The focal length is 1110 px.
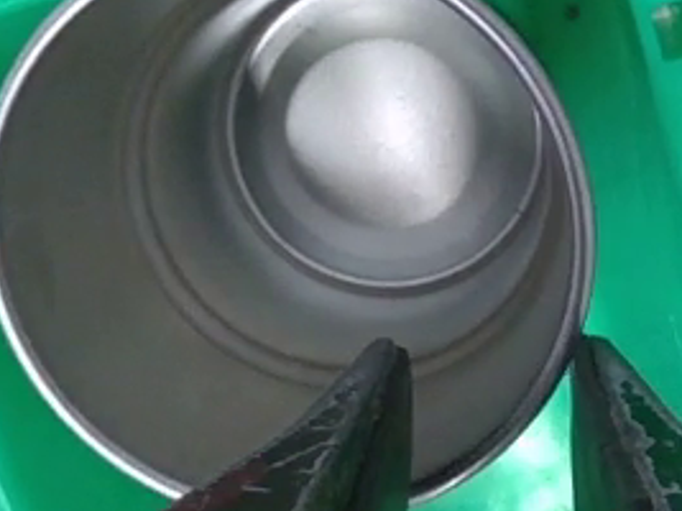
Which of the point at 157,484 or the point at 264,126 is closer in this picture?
the point at 157,484

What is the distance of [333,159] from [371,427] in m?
0.077

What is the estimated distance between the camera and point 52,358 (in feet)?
0.501

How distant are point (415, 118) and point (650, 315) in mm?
67

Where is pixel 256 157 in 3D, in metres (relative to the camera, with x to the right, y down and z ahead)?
(-0.013, -0.016, 0.180)

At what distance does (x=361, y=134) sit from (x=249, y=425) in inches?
2.00

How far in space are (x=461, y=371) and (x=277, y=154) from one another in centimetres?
4.9

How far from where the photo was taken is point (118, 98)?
15.7cm

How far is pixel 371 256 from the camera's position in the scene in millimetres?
182

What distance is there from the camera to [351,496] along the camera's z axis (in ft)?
0.323

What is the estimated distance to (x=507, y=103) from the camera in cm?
17.4

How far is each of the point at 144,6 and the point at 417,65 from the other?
0.048 meters

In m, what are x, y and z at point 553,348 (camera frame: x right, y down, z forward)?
(0.027, 0.012, 0.140)

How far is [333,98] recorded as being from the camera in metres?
0.180

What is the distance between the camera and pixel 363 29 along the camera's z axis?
6.93 inches

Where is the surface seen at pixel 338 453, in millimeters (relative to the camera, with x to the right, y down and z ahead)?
(0, 18, 102)

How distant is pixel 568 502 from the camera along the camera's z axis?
23.3 cm

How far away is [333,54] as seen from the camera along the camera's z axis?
0.584 feet

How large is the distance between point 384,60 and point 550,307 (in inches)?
2.09
